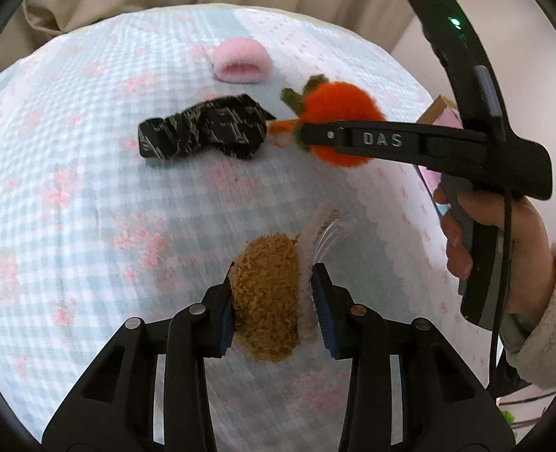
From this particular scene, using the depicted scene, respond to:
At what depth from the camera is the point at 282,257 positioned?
110 millimetres

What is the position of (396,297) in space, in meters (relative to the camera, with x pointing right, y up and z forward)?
(0.108, -0.066, 0.174)

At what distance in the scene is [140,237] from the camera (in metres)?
0.126

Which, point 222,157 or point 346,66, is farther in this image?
point 346,66

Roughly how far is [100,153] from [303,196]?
0.592 ft

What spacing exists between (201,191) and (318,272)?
0.102 m

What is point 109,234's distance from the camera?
11.8 centimetres

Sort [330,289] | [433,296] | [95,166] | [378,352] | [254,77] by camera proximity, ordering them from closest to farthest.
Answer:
[378,352] → [330,289] → [95,166] → [433,296] → [254,77]

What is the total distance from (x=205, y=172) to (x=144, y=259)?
8.0cm

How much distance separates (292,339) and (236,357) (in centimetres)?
5.0

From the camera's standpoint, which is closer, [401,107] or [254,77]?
[254,77]

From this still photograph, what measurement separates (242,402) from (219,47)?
0.340 meters

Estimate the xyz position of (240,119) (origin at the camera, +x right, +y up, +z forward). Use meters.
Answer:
(-0.029, 0.083, 0.156)

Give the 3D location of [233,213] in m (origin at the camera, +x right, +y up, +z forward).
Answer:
(-0.032, 0.009, 0.155)

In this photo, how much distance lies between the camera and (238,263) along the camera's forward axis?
110 millimetres

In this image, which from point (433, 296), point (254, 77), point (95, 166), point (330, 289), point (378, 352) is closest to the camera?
point (378, 352)

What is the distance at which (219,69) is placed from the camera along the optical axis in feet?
0.650

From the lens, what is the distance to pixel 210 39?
0.783 feet

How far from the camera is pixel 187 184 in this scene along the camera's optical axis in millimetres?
151

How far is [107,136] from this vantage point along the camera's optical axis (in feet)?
0.457

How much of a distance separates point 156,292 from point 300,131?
0.150 metres

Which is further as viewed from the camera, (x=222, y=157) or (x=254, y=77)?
(x=254, y=77)

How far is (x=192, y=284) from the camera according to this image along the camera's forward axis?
128 mm
